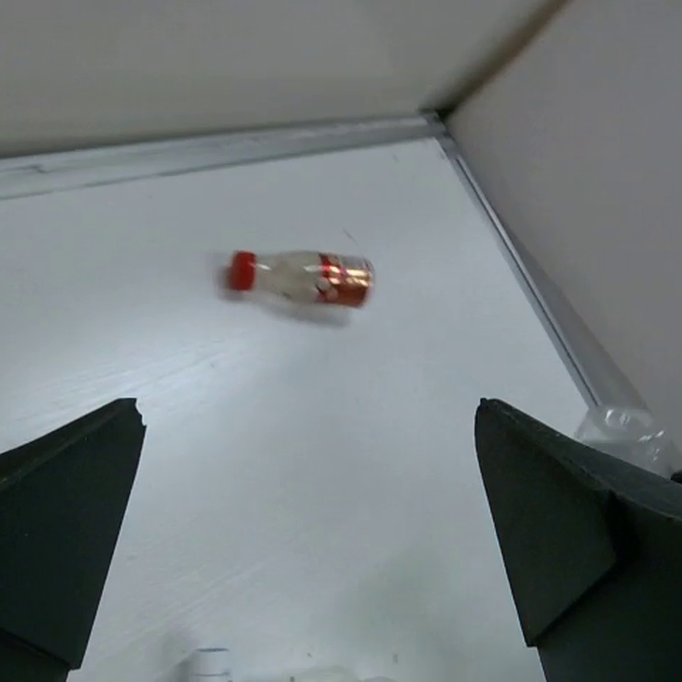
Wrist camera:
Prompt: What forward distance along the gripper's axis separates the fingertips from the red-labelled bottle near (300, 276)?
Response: About 33.7 cm

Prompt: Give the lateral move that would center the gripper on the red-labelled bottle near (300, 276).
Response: 2.1 cm left

